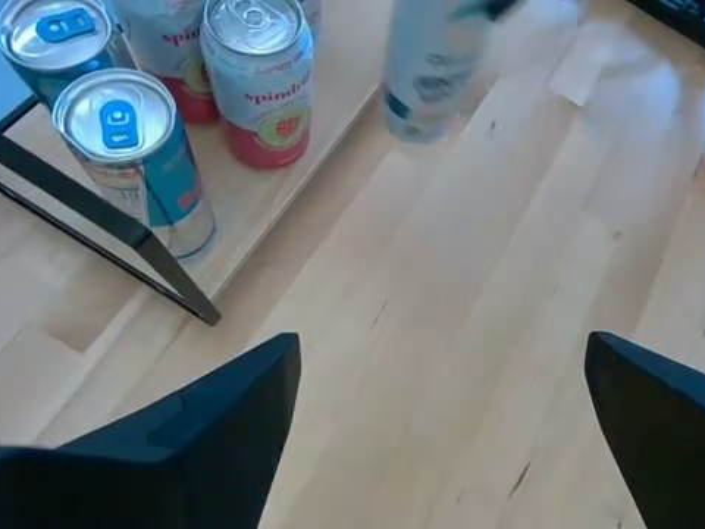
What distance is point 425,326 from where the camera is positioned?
1.298 feet

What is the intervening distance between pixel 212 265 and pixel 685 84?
0.558 metres

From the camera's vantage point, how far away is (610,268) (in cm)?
43.1

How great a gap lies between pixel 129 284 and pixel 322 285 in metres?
0.148

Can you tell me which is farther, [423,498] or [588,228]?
[588,228]

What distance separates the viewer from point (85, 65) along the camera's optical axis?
235mm

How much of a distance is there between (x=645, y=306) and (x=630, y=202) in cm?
10.9

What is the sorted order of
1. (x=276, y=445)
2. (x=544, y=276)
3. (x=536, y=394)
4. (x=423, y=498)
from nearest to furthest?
(x=276, y=445) → (x=423, y=498) → (x=536, y=394) → (x=544, y=276)

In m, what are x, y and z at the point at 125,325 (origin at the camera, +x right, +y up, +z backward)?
(-0.171, -0.046, -0.373)

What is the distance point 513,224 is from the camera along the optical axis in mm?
437

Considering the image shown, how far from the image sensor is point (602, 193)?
18.06 inches

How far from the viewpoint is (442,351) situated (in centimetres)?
39.0

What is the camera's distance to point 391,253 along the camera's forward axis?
41.5cm

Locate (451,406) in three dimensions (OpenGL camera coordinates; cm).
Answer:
(8.0, -11.4, -37.6)

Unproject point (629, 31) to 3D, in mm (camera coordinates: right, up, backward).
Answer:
(330, 278, -539)

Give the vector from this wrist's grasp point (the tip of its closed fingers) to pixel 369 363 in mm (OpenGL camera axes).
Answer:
(-5, -59, -274)

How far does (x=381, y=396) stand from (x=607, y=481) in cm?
19.9

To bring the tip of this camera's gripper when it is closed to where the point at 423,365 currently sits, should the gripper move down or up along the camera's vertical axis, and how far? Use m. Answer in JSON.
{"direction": "down", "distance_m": 0.062}

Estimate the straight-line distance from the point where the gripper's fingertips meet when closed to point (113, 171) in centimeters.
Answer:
18.7

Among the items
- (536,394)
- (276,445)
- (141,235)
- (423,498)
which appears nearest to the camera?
(276,445)

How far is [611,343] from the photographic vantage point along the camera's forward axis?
0.091m

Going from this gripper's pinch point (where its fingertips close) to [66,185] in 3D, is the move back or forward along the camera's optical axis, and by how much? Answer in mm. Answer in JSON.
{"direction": "forward", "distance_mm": 108}

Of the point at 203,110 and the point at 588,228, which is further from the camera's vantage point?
the point at 588,228

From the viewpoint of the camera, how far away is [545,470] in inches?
14.39

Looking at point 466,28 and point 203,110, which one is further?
point 203,110

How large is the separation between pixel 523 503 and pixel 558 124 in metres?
0.366

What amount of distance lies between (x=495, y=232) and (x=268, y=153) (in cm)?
21.6
